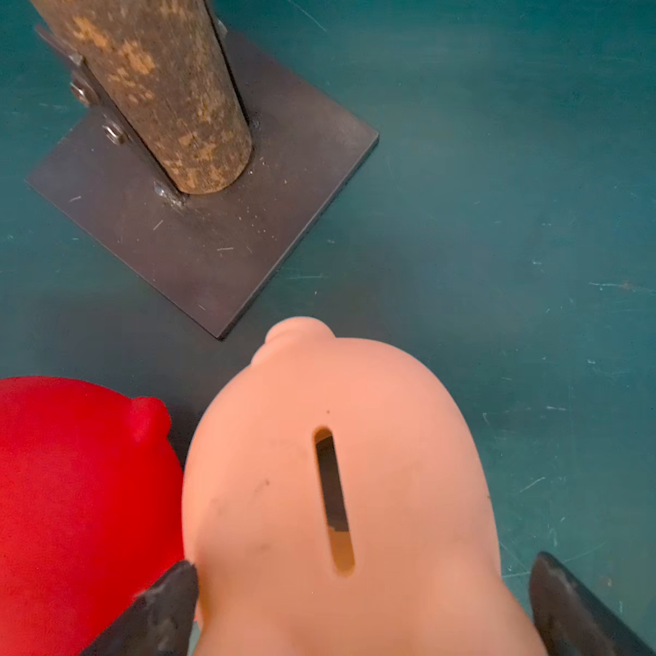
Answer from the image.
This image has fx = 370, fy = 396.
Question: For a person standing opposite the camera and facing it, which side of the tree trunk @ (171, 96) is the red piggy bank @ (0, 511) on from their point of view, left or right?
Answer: Right.

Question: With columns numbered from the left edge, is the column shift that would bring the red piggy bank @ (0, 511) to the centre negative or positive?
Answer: Positive.

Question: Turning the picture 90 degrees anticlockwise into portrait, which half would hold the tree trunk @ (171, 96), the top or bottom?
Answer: Bottom.

